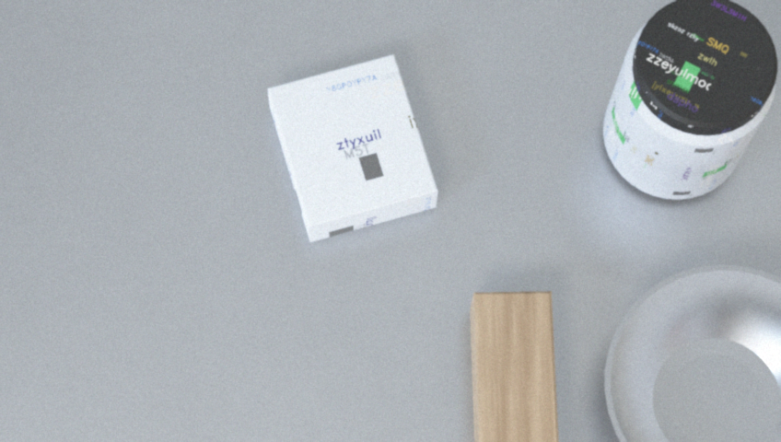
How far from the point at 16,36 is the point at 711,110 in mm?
387

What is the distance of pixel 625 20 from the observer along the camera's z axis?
1077 millimetres

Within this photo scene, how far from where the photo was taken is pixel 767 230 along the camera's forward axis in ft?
3.419

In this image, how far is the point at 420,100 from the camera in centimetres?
106.1

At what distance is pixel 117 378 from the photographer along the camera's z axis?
1.011 metres

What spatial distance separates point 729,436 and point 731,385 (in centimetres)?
2.7

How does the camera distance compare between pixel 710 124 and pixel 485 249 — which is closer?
pixel 710 124

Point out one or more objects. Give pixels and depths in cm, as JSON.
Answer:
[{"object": "jar", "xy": [690, 97], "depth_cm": 94.5}]

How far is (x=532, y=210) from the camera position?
3.422 ft

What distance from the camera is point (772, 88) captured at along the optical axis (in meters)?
0.949

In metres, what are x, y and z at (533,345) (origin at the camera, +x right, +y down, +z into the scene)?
(0.073, 0.063, 0.982)

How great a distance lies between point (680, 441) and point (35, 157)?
0.376m

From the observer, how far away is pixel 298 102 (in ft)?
3.370

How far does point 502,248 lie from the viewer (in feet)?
3.400

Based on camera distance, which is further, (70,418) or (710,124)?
(70,418)

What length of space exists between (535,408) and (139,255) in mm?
228

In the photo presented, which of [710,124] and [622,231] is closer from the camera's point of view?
[710,124]

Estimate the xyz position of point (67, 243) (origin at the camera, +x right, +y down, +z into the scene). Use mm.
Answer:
(-172, 12, 1032)
